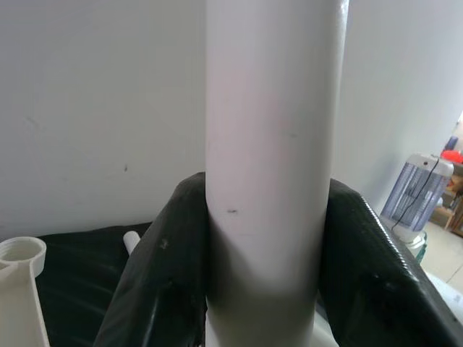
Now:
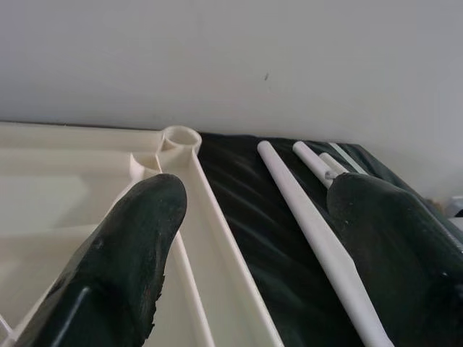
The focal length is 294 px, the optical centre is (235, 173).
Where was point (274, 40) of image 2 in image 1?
[123, 134]
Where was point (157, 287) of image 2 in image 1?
on the gripper
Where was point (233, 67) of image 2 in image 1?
[83, 163]
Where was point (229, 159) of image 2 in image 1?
[86, 259]
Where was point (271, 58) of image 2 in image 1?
[124, 150]
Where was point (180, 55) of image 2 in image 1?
[15, 160]
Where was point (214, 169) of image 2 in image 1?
[64, 277]
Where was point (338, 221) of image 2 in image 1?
on the gripper
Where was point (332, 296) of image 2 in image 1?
out of view
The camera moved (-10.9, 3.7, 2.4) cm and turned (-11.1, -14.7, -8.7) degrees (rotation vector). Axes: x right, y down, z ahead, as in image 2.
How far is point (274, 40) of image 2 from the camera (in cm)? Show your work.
Same point in image 1: (123, 134)
Lens distortion: small
Corrected for the turn = (123, 134) rotated by (11.1, 14.7, 8.7) degrees = (211, 67)
Disparity in x = 211 - 274 = -63 px
Pixels from centre = 211 - 235 = -24 px
Depth = (focal length * move right - pixels from centre * move ahead) / disparity = (294 * (-10.9) - (-24) * 2.4) / (-63) = (-3204.6 - (-57.6)) / (-63) = -3147 / (-63) = 50.0 cm
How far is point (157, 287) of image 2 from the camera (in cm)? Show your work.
Same point in image 1: it moves with the camera, so can't triangulate
Depth: about 7.4 cm
